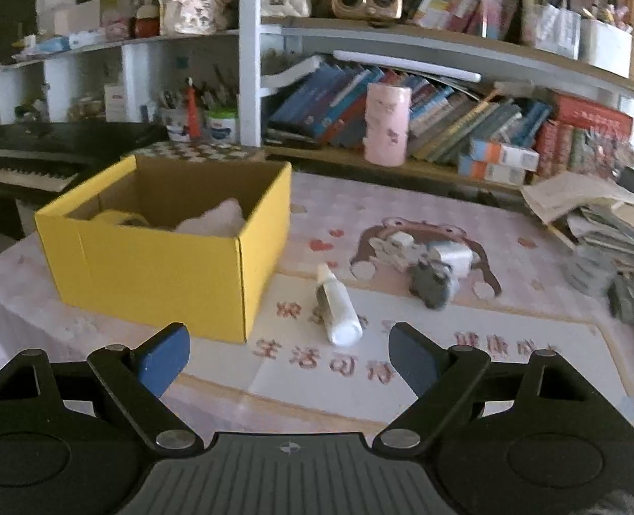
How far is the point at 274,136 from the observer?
2.767 ft

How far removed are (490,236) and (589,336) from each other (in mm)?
262

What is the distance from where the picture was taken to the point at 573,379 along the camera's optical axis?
0.07m

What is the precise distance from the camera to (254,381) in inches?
12.98

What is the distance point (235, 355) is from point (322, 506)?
1.068 ft

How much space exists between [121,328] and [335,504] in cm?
38.7

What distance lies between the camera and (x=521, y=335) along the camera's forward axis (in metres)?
0.40

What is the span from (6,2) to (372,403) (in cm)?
220.2

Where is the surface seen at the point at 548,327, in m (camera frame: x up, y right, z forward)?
(-0.089, 0.290, 0.408)

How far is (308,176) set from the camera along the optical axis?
79.1 cm

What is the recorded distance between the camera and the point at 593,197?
1.751ft

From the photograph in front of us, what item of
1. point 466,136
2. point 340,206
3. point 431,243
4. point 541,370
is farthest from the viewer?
point 466,136

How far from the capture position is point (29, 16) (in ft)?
3.55

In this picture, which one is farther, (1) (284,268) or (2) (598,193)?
(2) (598,193)

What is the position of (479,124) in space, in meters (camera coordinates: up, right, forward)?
(0.281, 0.356, 0.740)

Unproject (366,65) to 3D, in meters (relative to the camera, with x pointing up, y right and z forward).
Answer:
(0.419, 0.116, 0.763)

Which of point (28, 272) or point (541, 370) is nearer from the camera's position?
point (541, 370)

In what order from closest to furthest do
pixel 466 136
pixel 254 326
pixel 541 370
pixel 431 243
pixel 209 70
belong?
1. pixel 541 370
2. pixel 254 326
3. pixel 431 243
4. pixel 466 136
5. pixel 209 70

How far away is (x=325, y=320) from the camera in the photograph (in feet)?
1.27

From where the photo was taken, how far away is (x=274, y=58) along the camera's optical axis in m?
0.88

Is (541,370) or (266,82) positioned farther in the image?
(266,82)

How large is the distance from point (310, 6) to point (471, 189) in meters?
0.53

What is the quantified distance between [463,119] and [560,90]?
31.2 cm
